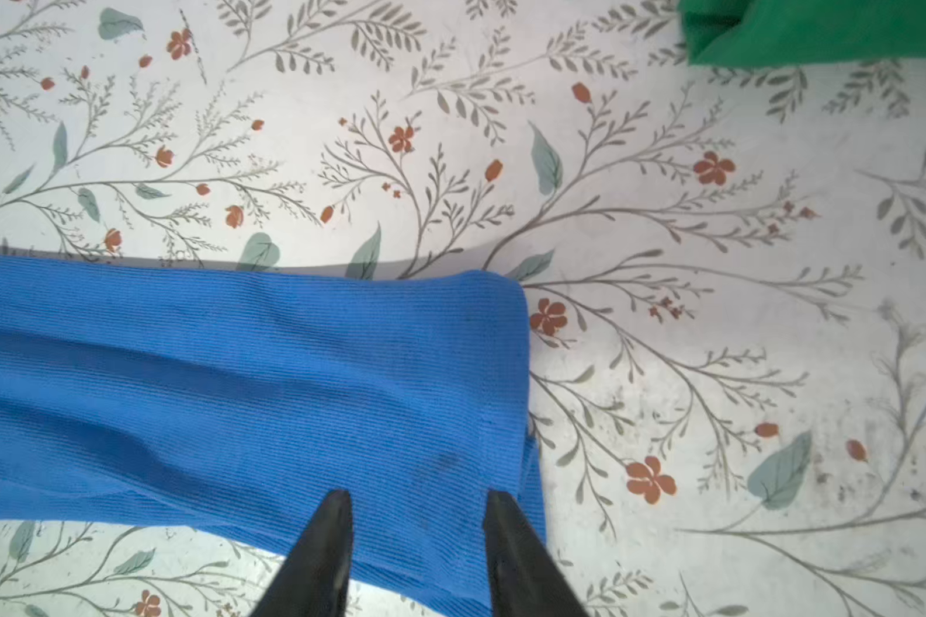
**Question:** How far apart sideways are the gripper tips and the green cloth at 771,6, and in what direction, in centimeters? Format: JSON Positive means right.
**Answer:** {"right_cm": 12.3}

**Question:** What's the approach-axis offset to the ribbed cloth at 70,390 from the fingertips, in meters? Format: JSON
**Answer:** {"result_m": 0.100}

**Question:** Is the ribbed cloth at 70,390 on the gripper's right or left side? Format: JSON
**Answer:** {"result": "left"}

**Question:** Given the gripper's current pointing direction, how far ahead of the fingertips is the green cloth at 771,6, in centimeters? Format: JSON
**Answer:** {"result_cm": 9.8}

